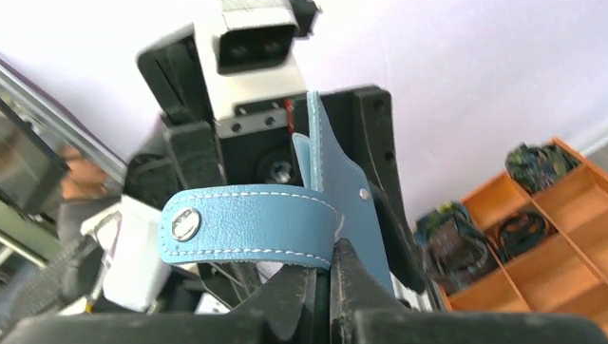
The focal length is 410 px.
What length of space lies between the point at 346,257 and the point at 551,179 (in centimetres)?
53.3

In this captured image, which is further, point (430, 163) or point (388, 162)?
point (430, 163)

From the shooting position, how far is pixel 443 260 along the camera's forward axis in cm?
57.5

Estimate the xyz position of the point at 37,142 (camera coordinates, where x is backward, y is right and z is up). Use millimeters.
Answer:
(-548, -340, 37)

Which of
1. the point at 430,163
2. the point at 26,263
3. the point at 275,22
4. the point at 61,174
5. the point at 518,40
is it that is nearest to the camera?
the point at 275,22

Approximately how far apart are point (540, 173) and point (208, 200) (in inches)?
21.83

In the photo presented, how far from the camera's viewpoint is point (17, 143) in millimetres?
578

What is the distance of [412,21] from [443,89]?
0.393 feet

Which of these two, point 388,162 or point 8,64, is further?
point 8,64

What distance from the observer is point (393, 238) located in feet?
0.752

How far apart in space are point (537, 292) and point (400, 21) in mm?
418

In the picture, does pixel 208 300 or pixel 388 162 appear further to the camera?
pixel 208 300

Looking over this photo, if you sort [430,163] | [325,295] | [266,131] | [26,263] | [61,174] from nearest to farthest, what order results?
1. [325,295]
2. [266,131]
3. [61,174]
4. [430,163]
5. [26,263]

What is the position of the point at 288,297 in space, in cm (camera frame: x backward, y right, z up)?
(-8.7, -0.3, -2.7)

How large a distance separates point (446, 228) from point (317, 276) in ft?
1.761

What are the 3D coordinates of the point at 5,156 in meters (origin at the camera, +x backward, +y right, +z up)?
(-0.629, -0.436, 0.022)

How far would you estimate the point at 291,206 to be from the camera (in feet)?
0.363

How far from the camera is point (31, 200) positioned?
69.0 centimetres

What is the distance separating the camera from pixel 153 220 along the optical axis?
0.355 meters

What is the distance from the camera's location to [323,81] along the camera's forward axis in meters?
0.652

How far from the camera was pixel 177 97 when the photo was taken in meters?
0.296

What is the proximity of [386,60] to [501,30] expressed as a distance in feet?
0.577

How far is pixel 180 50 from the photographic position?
10.81 inches
